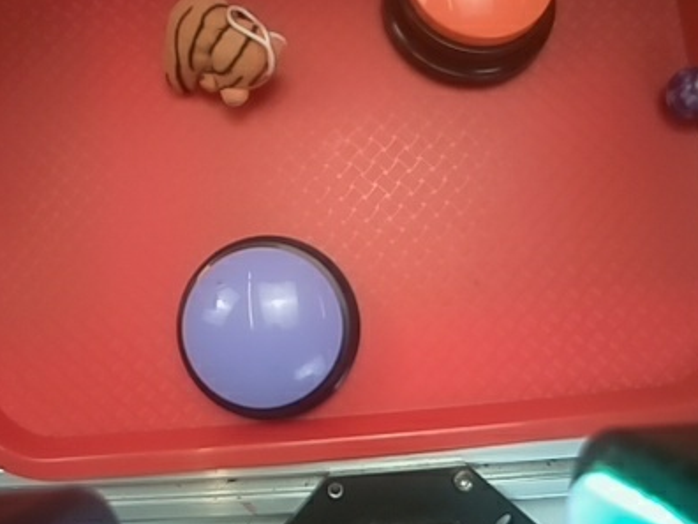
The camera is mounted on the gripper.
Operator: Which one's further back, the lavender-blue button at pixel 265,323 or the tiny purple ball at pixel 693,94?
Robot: The tiny purple ball.
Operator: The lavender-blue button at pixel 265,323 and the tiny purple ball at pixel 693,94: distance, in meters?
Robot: 0.237 m.
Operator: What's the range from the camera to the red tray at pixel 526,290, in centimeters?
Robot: 28.9 cm.
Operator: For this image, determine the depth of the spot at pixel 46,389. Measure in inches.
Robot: 11.2 in.
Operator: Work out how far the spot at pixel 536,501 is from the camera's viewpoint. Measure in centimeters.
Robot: 27.8 cm.
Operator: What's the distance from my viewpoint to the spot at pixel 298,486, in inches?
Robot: 11.0 in.
